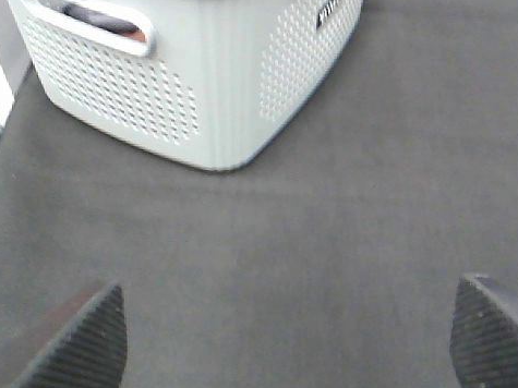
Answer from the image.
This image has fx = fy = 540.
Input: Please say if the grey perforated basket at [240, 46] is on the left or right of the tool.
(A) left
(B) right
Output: A
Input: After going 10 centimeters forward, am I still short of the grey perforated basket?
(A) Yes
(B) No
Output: A
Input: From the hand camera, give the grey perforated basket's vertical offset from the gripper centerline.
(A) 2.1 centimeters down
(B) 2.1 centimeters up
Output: B
